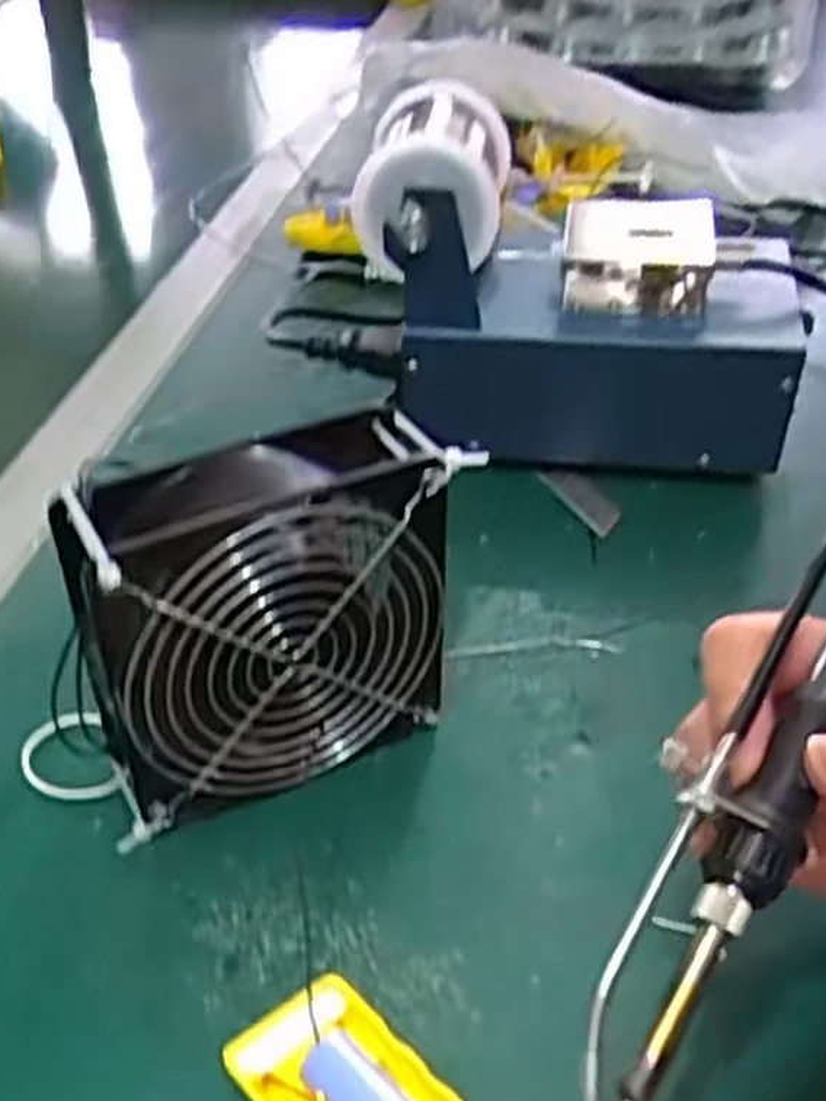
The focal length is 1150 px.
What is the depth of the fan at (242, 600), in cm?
39.8
